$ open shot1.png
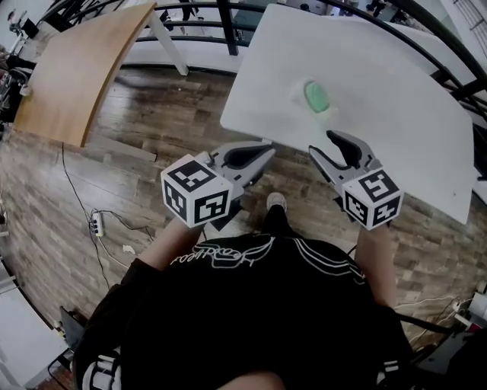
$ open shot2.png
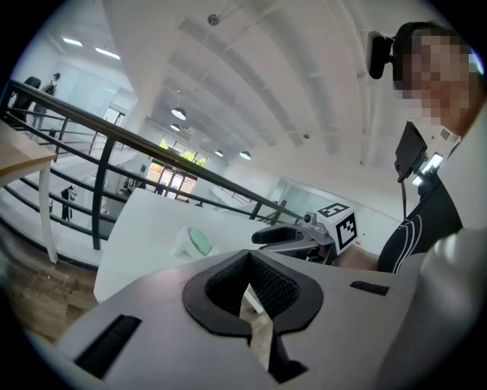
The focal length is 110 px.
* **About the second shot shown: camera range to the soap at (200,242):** 32 centimetres
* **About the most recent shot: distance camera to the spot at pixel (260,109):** 375 centimetres
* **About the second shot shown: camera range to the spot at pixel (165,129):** 604 centimetres
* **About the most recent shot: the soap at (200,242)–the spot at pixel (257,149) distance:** 690 centimetres
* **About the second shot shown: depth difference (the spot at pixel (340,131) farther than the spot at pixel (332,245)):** 248 centimetres
